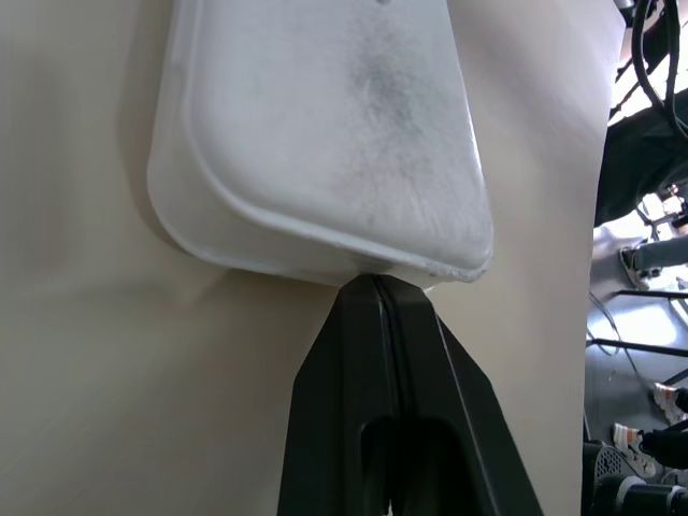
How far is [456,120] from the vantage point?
0.378 feet

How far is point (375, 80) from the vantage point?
100mm

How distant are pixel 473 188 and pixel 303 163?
51mm

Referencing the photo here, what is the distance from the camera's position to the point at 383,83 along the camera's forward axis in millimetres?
101

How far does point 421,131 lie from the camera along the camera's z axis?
4.10 inches

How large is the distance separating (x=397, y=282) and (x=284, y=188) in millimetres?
28

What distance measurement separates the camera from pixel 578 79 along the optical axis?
1.068 ft

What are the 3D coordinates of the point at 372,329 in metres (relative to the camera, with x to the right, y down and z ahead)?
(0.005, 0.011, 0.069)

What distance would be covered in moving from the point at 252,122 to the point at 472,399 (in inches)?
2.32

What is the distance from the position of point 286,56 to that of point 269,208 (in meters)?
0.034

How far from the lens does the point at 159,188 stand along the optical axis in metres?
0.085

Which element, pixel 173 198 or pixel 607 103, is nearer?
pixel 173 198

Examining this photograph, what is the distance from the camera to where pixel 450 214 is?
0.330 feet

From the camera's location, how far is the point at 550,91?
0.283 m

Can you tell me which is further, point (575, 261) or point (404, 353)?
point (575, 261)

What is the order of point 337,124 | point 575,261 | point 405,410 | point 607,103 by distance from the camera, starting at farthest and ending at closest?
point 607,103 > point 575,261 > point 337,124 > point 405,410

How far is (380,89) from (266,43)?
0.095 ft

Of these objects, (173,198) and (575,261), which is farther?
(575,261)

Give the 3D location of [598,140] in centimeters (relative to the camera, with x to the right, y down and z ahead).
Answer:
(18.7, -8.9, 31.0)

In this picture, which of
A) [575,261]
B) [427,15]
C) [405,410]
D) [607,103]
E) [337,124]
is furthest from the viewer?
[607,103]

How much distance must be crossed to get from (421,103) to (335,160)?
0.124 feet

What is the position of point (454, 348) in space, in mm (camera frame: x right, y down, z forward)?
(18, 15, 70)

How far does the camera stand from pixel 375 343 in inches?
2.65
